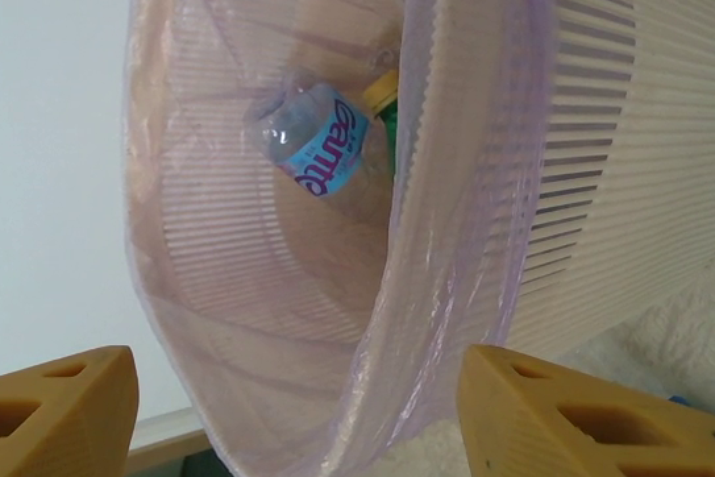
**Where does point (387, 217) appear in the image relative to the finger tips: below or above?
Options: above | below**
above

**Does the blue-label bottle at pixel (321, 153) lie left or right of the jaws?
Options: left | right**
right

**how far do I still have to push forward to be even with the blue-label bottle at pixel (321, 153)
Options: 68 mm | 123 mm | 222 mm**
222 mm

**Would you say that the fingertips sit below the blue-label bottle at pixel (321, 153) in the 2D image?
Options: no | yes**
yes

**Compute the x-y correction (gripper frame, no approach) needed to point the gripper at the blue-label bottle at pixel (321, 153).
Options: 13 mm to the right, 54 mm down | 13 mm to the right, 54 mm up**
13 mm to the right, 54 mm down

